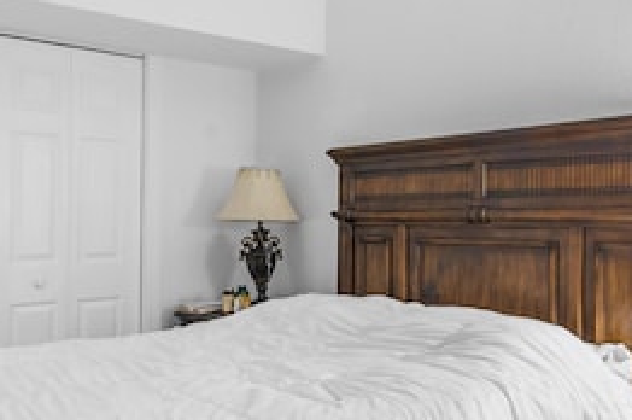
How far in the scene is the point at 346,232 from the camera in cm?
373

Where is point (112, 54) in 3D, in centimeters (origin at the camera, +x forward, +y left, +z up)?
(394, 108, 83)

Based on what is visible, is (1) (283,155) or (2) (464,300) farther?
(1) (283,155)

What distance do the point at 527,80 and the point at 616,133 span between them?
0.55m

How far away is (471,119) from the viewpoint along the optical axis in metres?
3.27

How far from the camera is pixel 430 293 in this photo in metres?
3.29

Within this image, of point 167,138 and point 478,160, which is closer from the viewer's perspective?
point 478,160

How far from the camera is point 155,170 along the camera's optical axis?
4.06m

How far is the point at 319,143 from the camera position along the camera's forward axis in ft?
13.4

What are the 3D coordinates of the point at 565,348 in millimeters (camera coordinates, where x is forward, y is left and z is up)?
(2321, -778, -429)

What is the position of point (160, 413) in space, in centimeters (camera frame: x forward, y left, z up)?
(170, 35, -46)

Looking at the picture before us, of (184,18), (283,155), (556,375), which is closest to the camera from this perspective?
(556,375)

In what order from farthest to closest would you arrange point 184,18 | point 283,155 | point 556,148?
point 283,155 > point 184,18 > point 556,148

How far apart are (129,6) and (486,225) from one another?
1841 mm

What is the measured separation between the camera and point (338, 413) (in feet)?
5.74

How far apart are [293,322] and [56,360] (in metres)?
0.94

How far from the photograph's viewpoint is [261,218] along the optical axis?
386 cm

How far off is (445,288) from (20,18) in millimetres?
2241

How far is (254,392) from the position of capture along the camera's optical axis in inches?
74.6

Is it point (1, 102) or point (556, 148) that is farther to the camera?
point (1, 102)

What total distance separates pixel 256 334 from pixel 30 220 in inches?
60.8

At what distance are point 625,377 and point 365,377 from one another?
0.99 metres

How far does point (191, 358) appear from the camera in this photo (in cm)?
239
